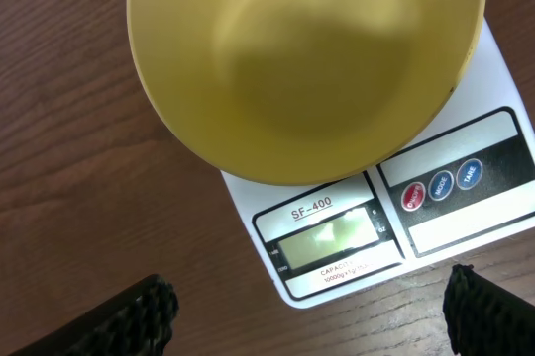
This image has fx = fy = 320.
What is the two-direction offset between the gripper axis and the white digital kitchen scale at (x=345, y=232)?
Right 2.0 centimeters, then down 2.9 centimeters

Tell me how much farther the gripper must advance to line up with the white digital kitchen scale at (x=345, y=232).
7.0 centimeters

